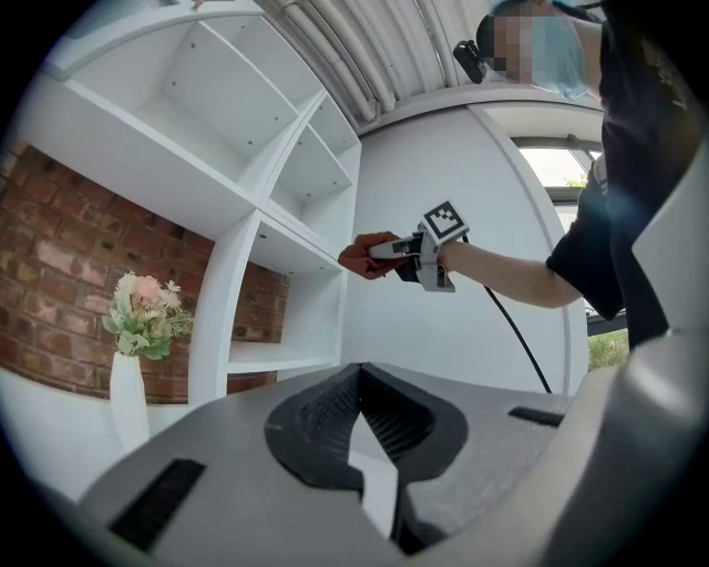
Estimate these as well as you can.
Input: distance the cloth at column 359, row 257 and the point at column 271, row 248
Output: Approximately 20.4 cm.
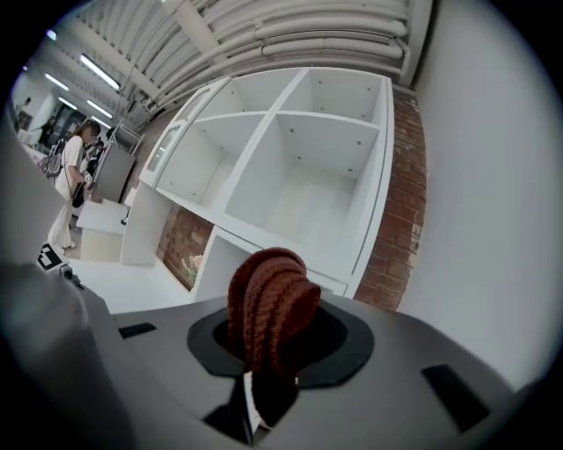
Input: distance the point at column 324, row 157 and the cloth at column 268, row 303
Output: Approximately 45.6 cm.
